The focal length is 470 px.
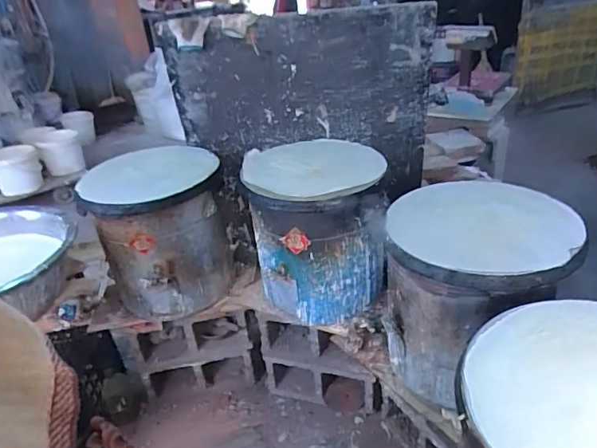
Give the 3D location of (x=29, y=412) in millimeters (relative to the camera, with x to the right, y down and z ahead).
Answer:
(-136, 95, 243)

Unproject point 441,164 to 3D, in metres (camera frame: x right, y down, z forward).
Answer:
(0.676, -0.280, 2.191)

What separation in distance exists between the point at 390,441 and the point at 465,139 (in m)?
1.577

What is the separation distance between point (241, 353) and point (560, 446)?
1.274m

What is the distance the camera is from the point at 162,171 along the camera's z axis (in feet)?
4.495

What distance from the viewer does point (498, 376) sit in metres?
0.621

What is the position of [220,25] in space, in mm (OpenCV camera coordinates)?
(-220, -562, 1340)

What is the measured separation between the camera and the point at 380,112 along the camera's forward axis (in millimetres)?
1525

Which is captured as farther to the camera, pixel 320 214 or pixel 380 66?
pixel 380 66

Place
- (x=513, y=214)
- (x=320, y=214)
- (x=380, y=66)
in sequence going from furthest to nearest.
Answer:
(x=380, y=66) > (x=320, y=214) > (x=513, y=214)

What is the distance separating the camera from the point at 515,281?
81.8 cm

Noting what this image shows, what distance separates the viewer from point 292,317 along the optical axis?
138.1cm

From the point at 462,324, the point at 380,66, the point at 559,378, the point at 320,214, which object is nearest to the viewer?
the point at 559,378

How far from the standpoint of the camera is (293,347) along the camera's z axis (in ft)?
5.373

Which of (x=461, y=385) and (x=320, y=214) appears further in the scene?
(x=320, y=214)

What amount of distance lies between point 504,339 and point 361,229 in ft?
1.832

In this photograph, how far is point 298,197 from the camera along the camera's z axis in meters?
1.131

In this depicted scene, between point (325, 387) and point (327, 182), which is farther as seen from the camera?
point (325, 387)

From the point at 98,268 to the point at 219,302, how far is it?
39.1 centimetres

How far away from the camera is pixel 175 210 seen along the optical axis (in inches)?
50.15

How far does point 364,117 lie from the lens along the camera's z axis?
1538 mm

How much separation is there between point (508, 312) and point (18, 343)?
685 mm

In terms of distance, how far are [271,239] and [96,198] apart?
18.30 inches
